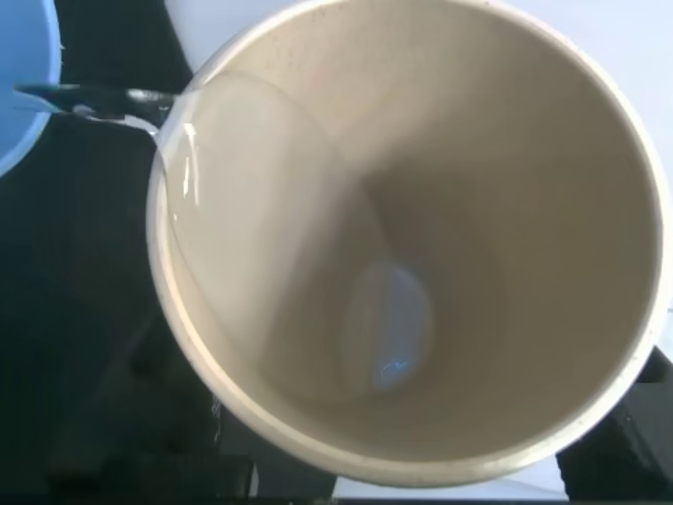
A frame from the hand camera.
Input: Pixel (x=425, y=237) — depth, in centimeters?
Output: 13.1
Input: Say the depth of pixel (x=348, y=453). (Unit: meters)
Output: 0.056
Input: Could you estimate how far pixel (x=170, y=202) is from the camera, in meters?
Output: 0.070
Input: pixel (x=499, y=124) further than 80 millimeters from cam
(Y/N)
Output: Y.
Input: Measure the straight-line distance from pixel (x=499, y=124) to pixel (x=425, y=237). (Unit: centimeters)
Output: 4.2
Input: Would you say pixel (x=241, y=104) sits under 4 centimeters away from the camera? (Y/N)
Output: N.
